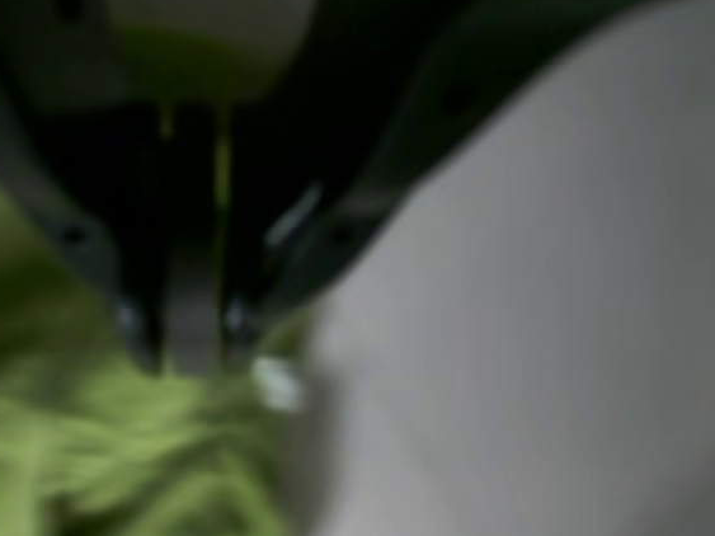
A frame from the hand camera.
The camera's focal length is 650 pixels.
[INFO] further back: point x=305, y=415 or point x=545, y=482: Point x=545, y=482.
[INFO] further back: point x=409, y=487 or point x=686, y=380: Point x=686, y=380.
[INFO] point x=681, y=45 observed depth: 0.379 m.
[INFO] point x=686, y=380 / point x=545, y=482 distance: 0.104 m.
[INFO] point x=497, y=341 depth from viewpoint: 0.354 m.
